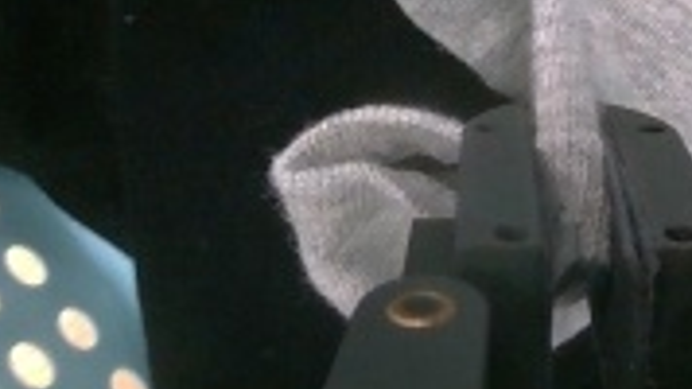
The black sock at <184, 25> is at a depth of 6 inches.
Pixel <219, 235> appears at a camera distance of 7 inches.
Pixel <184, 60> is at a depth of 6 inches.
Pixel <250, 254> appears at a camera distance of 7 inches.
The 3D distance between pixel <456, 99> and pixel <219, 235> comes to 2 inches.
